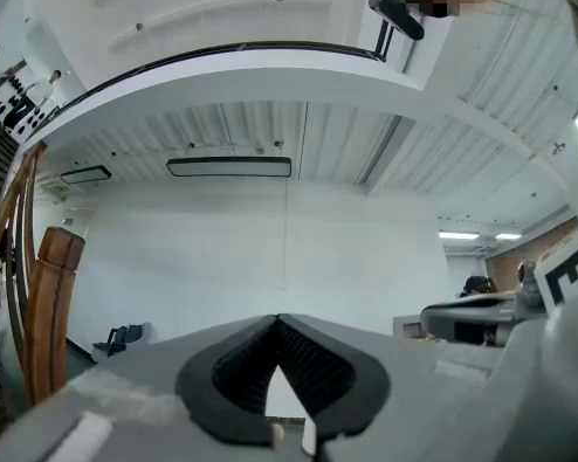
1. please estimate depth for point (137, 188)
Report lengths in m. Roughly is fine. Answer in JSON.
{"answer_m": 1.9}
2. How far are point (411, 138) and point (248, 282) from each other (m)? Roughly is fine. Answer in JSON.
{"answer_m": 1.9}
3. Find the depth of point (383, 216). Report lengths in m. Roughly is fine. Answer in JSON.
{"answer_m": 1.9}
